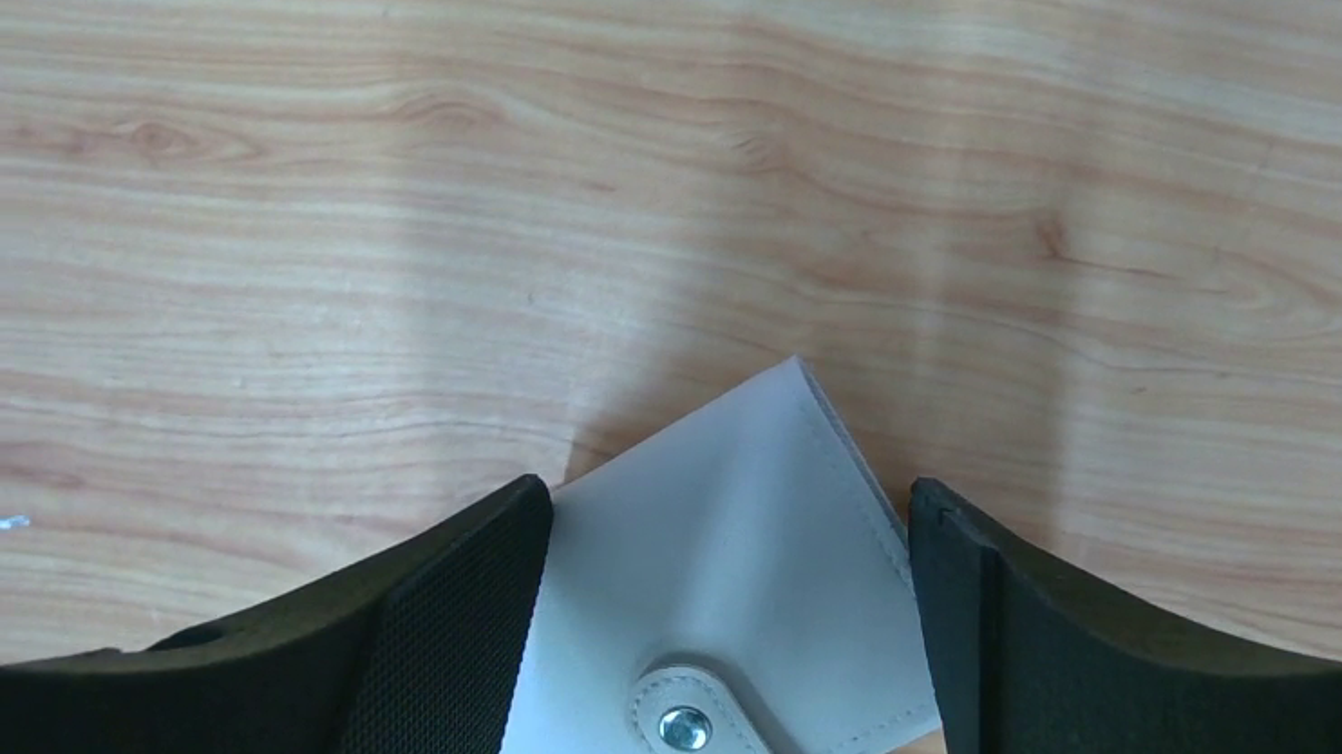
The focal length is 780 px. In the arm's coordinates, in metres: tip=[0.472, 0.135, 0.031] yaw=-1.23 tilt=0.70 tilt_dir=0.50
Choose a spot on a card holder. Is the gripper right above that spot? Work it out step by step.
Card holder: at (726, 621)
Spot straight below the gripper: (728, 497)
Gap right in the image ≈ 0.001 m
Gap up in the image ≈ -0.021 m
Image right, in the arm's axes = (cos(yaw), sin(yaw)) = (cos(-1.23), sin(-1.23)) = (0.334, -0.942)
Image up, in the arm's axes = (-sin(yaw), cos(yaw)) = (0.942, 0.334)
Move = gap right × image right + gap up × image up = 0.001 × (0.334, -0.942) + (-0.021) × (0.942, 0.334) = (-0.019, -0.008) m
New position = tip + move = (0.472, 0.135) + (-0.019, -0.008) = (0.453, 0.127) m
Length of the move = √((-0.019)² + (-0.008)²) = 0.021 m
Lined up (within 0.02 m)? 0.021 ≥ 0.02, so no
